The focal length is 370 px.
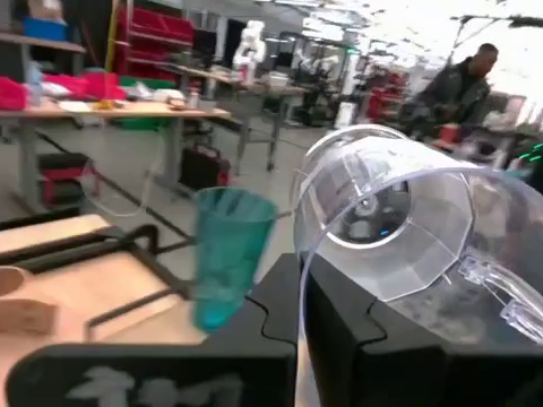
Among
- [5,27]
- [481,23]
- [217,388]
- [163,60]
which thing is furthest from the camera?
[163,60]

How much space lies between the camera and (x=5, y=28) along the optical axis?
3.617 meters

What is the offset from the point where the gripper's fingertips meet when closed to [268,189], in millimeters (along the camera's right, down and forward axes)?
(-42, -165, 3681)

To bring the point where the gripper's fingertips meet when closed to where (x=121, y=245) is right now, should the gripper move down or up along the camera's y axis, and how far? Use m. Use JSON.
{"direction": "down", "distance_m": 0.074}

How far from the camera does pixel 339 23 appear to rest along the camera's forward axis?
5270mm

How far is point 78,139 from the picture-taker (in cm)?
413.5

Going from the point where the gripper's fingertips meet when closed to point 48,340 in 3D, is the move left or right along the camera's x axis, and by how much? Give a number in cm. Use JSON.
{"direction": "left", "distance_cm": 34.6}

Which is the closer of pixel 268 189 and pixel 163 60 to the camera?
pixel 268 189

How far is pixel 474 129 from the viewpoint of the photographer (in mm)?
2389

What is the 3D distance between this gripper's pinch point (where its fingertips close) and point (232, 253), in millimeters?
276

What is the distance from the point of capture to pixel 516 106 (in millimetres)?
2576

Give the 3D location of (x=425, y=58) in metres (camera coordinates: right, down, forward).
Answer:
(1.969, -1.860, 4.699)

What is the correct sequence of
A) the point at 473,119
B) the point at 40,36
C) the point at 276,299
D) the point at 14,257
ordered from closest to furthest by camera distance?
the point at 276,299, the point at 14,257, the point at 473,119, the point at 40,36

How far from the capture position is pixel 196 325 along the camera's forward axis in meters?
0.426

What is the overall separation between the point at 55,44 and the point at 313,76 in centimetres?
337.4

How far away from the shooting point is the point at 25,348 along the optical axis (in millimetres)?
517

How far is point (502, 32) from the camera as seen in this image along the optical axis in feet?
9.052

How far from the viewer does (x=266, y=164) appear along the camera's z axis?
4.590 meters

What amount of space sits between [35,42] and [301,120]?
11.765 ft

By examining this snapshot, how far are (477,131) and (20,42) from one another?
4.274 meters

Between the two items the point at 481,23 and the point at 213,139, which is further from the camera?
the point at 213,139

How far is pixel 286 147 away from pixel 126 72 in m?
2.367

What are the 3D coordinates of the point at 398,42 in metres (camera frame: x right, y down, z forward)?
(1.685, -2.143, 4.876)

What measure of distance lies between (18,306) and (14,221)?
381 mm

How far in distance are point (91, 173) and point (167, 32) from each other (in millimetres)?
2882

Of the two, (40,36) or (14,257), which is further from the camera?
(40,36)

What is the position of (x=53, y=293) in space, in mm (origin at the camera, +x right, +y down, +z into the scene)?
(-386, 159, 631)
